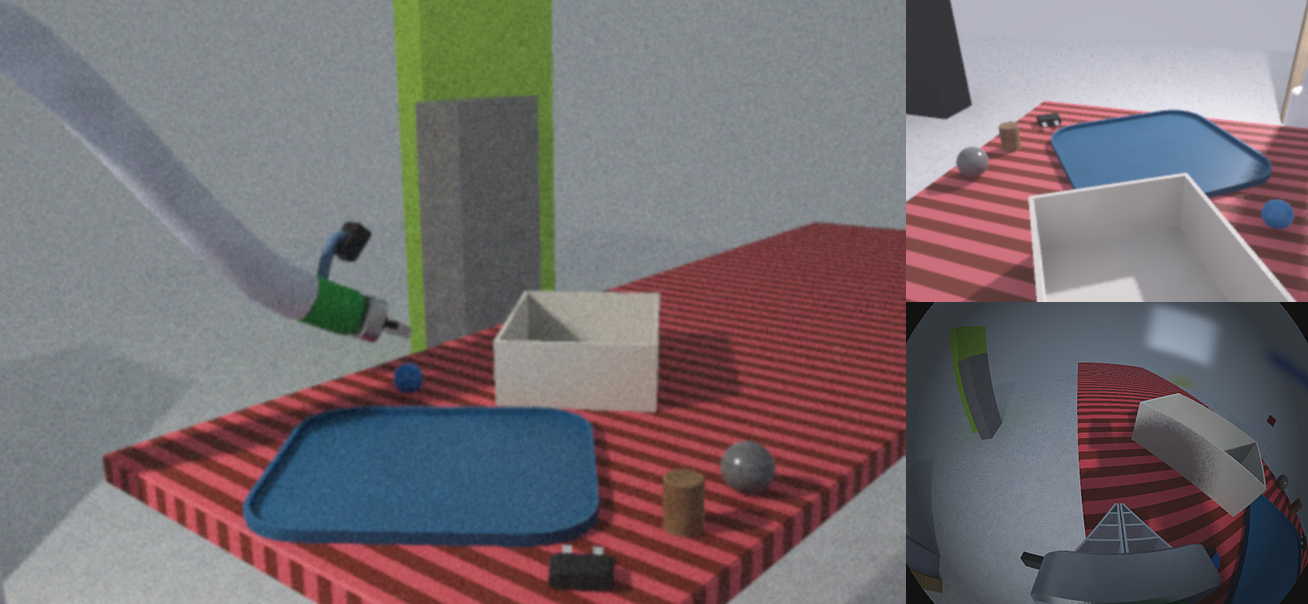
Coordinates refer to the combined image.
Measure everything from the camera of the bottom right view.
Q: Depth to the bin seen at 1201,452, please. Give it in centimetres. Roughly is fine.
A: 16 centimetres
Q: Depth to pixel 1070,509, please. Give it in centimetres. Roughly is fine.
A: 88 centimetres
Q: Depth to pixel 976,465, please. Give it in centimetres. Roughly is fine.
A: 101 centimetres
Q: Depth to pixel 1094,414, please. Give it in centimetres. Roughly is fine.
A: 30 centimetres
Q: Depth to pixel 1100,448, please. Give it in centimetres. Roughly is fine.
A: 22 centimetres
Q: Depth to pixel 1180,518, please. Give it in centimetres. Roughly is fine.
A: 14 centimetres
